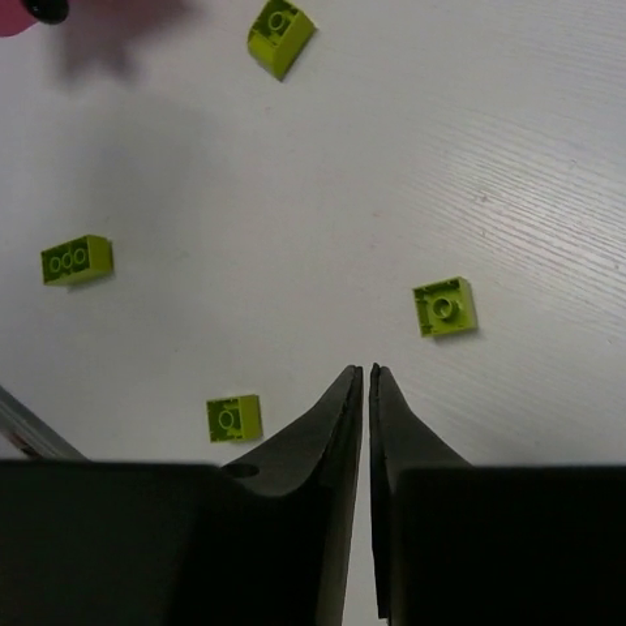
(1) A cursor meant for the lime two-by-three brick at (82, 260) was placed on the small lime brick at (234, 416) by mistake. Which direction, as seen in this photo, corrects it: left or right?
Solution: Left
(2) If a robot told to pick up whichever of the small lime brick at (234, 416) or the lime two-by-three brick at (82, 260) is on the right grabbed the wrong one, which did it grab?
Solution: The lime two-by-three brick
